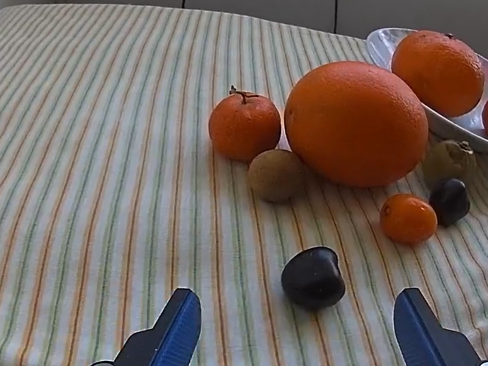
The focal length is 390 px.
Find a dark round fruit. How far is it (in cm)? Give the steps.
Position in the image: (310, 278)
Edges: (304, 250), (319, 309)
Apparent span = √((319 − 304)² + (309 − 250)²) = 61 px
True span ≈ 2.3 cm
Distance from the camera = focal length × true span ÷ apparent span = 390 × 2.3 ÷ 61 = 14.7 cm
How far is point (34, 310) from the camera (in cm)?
11.6
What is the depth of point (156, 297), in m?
0.138
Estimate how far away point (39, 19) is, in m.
0.264
